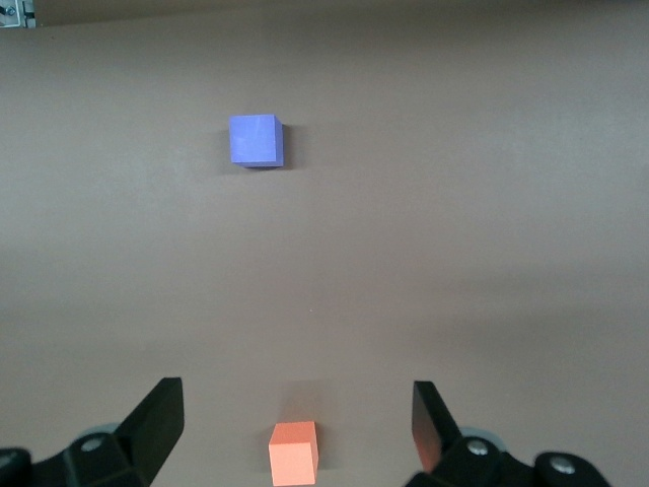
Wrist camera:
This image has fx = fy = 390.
**Is the spot at x=312, y=92 more than 90cm from where the picture was taken? Reply YES or NO.**
NO

**how far away is the spot at x=426, y=376 from the camera in this shot
Give it in cm. Roughly is fine.**
59cm

**Distance from camera: which is greater, the spot at x=98, y=355 or the spot at x=563, y=455?**
The spot at x=98, y=355

**Tell me how far it is between the spot at x=98, y=355 and the spot at x=458, y=81. Give it in cm. Roughly is fine.**
68cm

**Does the spot at x=350, y=50 lie beyond 30cm of the camera? Reply YES or NO.**
YES

